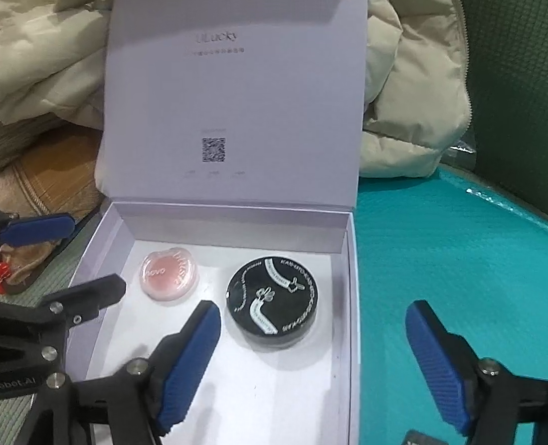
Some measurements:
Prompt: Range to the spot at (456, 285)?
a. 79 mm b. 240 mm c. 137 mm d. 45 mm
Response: b.

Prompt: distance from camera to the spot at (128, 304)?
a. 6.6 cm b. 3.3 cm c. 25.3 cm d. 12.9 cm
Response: c.

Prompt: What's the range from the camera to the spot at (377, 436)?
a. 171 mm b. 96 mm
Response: a.

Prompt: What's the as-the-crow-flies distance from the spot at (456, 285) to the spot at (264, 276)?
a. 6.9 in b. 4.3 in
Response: a.

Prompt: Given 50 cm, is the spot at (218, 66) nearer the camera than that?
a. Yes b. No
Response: a.

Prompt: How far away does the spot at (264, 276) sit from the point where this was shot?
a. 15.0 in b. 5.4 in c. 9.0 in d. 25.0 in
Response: c.

